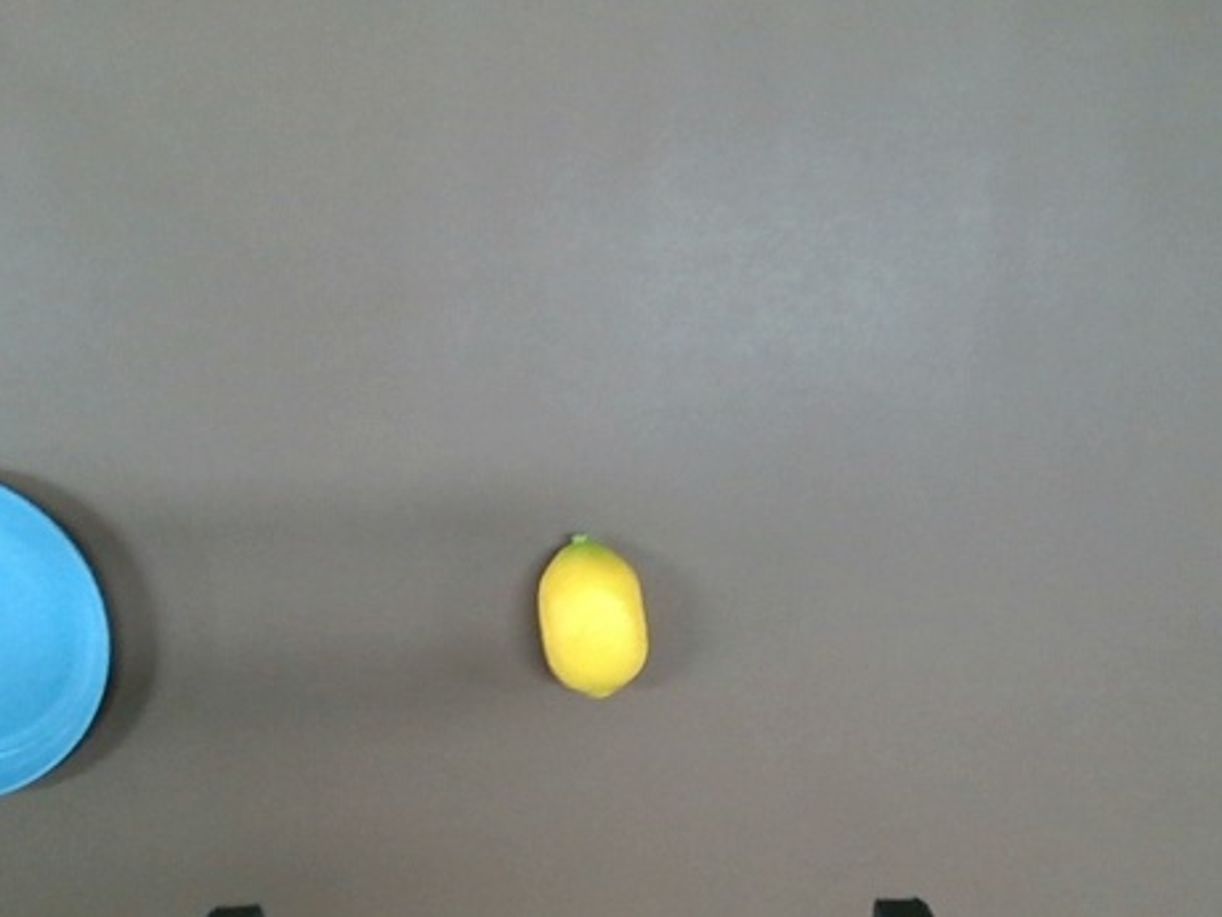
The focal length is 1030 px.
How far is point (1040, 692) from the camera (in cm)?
63.0
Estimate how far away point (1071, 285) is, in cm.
59.3
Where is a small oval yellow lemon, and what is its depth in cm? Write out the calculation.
Position in the image: (591, 588)
Edges: (580, 535), (603, 695)
Span in the image = sqrt((603 - 580)^2 + (695 - 535)^2) = 162 px
True span ≈ 9.1 cm
Depth = focal length * true span / span in the image = 1030 * 9.1 / 162 = 57.9 cm
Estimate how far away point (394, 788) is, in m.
0.628
